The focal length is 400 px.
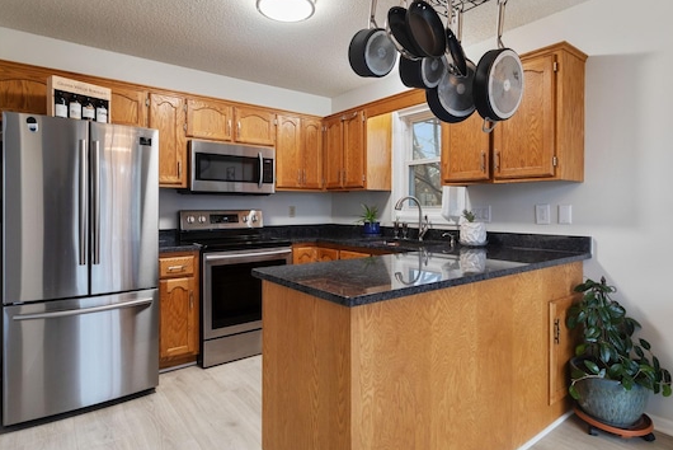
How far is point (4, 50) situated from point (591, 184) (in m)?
3.96

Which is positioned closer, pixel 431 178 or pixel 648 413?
pixel 648 413

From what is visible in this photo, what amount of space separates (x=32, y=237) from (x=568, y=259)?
2.94 metres

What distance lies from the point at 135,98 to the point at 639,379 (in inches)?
144

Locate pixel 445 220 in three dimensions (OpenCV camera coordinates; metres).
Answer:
(0.90, -0.04, 3.29)

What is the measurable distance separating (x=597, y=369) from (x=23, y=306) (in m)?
3.07

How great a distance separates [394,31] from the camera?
1.34 metres

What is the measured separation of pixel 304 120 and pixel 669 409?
11.4 feet

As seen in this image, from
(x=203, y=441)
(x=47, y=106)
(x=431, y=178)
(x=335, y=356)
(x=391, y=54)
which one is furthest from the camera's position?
(x=431, y=178)

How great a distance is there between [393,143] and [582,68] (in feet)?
5.58

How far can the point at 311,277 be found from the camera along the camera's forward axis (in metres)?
1.52

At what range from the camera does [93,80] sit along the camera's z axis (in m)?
2.86

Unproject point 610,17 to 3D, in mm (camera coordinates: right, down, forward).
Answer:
(1593, -1210, 2273)

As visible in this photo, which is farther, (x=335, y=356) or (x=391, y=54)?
(x=391, y=54)

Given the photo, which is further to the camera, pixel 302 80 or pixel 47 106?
pixel 302 80

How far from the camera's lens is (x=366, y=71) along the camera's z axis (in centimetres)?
156

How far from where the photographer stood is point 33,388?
2229 mm

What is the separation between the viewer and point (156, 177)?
2628 millimetres

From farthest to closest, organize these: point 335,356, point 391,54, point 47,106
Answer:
point 47,106 > point 391,54 > point 335,356

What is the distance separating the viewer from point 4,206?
6.97ft

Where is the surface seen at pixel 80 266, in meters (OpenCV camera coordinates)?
(-1.49, 0.24, 2.33)

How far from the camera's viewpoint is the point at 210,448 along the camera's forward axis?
2.03 meters

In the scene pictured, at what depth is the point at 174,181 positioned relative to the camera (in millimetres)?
3186
